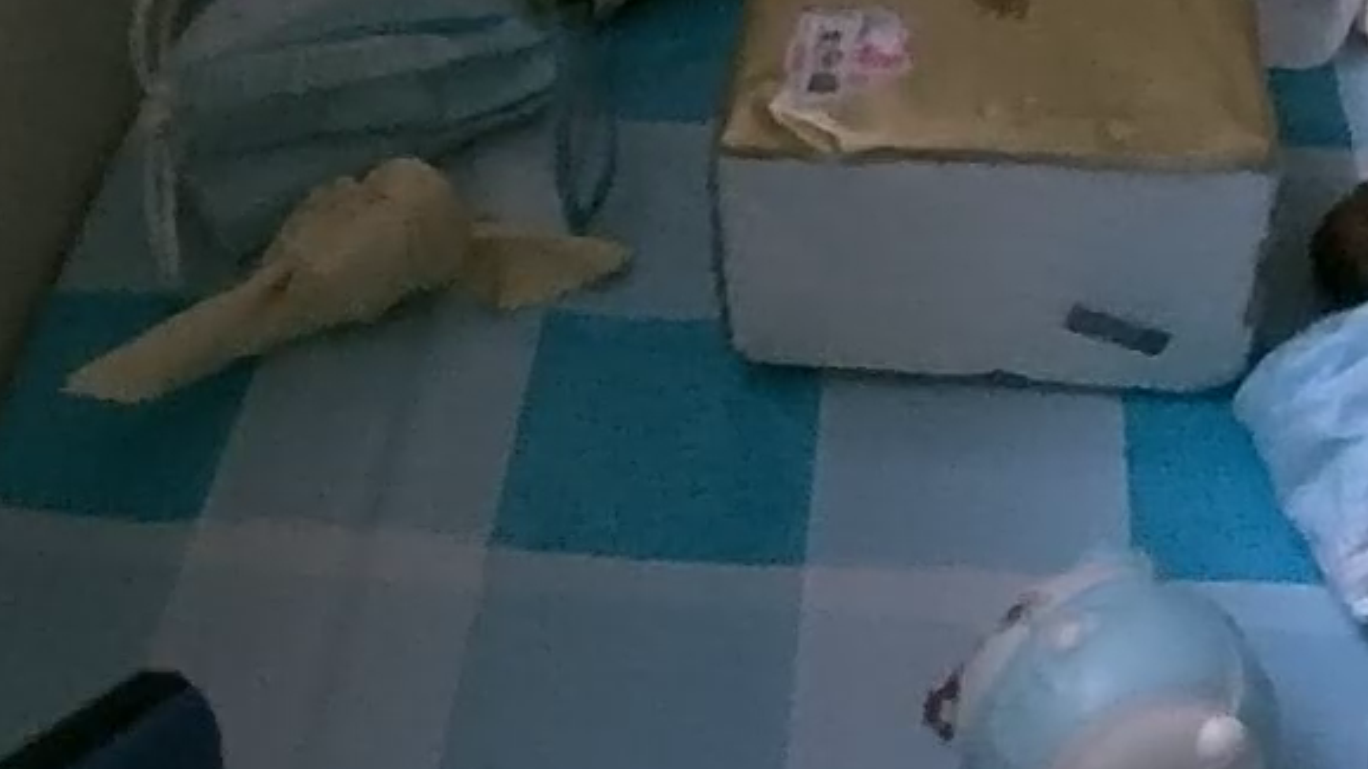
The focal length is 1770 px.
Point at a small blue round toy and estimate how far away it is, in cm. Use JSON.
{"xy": [1118, 758], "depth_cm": 22.5}
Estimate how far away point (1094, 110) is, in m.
0.287
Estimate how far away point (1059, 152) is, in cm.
28.4
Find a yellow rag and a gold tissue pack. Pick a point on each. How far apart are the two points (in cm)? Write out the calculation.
Yellow rag: pixel (349, 278), depth ≈ 32.2 cm
Gold tissue pack: pixel (999, 60), depth ≈ 29.5 cm
Gap across the image ≈ 12.3 cm
Depth gap = 32.2 - 29.5 = 2.7 cm
Distance = √(gap across the image² + depth gap²) = √(12.3² + 2.7²) = 12.6 cm
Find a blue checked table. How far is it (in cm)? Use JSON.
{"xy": [633, 486], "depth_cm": 31.0}
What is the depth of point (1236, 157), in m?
0.281
